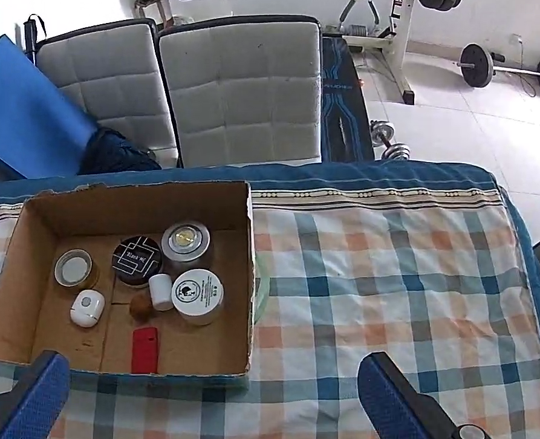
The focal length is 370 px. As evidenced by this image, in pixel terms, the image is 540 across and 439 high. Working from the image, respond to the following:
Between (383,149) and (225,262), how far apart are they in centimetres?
121.8

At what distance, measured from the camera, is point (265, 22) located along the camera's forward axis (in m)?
0.727

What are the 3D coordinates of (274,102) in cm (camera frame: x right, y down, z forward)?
(1.8, -28.3, 87.4)

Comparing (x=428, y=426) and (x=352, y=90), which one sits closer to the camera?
(x=428, y=426)

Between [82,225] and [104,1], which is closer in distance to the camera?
[82,225]

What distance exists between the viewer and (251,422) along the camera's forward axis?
0.379 m

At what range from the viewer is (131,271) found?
0.461m

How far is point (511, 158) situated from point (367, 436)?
1.788 meters

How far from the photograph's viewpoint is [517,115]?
72.47 inches

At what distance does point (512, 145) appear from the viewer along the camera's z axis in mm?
1678

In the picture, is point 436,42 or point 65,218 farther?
point 436,42

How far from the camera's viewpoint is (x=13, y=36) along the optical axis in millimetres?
724

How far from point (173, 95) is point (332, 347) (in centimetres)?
66.2

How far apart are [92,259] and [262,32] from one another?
58.4 cm

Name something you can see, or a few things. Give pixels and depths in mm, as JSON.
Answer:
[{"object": "checked cloth", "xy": [366, 311], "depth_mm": 463}]

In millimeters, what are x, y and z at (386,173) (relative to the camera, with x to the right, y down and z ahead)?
(187, -75, 575)

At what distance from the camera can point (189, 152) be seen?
0.953 metres

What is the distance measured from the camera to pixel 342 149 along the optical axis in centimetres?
142.7
